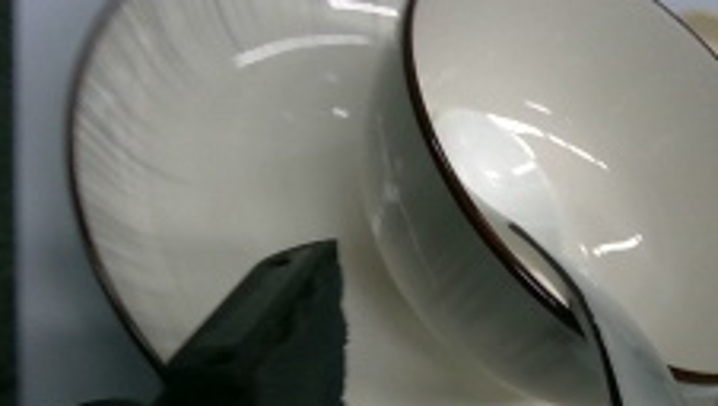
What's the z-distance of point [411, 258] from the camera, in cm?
approximately 14 centimeters
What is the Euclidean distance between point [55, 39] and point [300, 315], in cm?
approximately 14 centimeters
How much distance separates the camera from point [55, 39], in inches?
approximately 8 inches
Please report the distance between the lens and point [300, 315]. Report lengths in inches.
approximately 3 inches
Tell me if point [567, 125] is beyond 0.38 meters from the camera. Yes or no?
no
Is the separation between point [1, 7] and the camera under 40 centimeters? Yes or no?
no
